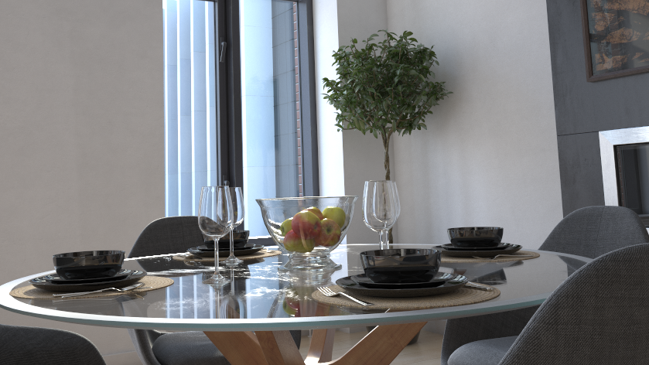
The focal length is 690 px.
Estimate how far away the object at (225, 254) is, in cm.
227.8
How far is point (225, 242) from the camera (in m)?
2.244
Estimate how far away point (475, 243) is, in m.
1.953
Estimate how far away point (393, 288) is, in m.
1.304
